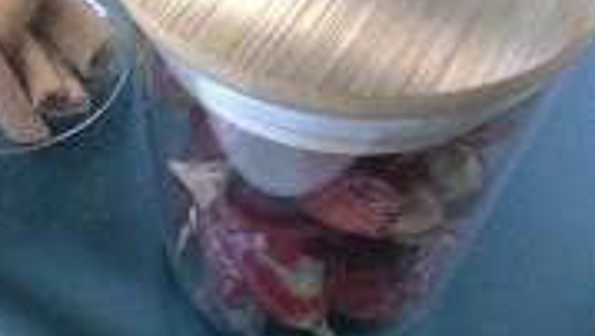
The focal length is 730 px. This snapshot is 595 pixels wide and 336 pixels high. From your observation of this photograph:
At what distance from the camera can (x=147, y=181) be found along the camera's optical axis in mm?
171

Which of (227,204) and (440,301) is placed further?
(440,301)

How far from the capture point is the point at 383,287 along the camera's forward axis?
0.421 feet

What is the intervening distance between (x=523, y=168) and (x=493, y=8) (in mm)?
102

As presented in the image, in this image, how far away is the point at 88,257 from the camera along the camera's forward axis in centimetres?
15.8

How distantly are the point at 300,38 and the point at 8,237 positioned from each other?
106mm

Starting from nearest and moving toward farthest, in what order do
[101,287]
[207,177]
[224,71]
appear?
1. [224,71]
2. [207,177]
3. [101,287]

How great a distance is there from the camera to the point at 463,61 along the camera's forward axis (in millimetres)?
82

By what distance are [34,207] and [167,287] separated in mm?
38

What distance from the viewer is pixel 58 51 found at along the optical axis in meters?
0.16

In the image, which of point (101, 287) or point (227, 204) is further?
point (101, 287)

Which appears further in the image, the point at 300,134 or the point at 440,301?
the point at 440,301

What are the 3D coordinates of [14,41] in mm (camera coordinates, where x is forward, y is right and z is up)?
(153, -62, 28)

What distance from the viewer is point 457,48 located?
83mm

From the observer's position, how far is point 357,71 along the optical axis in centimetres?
8.1

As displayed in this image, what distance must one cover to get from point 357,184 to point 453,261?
4.7 centimetres

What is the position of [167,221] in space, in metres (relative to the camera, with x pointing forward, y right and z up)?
(0.142, -0.026, -0.011)

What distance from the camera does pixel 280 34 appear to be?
0.08m

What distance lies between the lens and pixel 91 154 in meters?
0.17

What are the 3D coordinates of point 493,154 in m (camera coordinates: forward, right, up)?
(0.109, 0.028, 0.002)

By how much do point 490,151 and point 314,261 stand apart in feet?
0.11

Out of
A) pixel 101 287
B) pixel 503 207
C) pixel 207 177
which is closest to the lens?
pixel 207 177

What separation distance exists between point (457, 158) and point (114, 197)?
9.3cm
